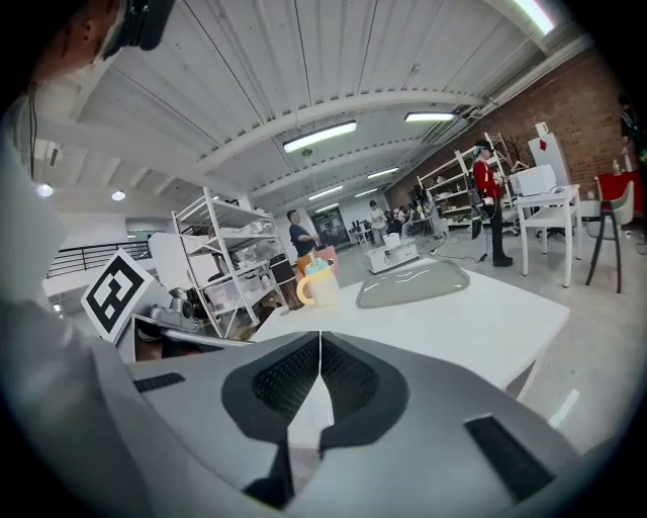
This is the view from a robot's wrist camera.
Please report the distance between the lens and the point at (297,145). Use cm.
199 centimeters or so.
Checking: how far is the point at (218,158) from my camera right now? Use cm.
Looks like 178 centimeters.
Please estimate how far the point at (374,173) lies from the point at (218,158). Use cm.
Approximately 469 centimeters.
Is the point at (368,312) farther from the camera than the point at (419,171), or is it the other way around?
The more distant is the point at (419,171).
